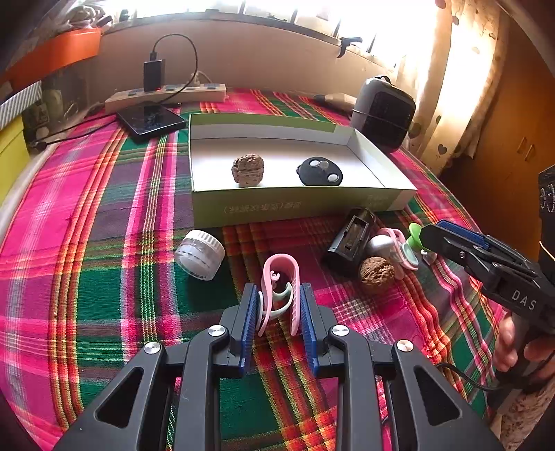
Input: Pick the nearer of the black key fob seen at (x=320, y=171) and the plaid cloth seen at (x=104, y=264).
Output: The plaid cloth.
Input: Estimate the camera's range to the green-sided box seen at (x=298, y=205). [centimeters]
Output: 16.4 cm.
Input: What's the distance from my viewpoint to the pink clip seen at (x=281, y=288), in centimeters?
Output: 13.0 cm.
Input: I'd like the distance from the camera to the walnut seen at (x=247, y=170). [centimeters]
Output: 17.1 cm.
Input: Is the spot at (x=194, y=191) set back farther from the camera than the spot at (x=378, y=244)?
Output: No.
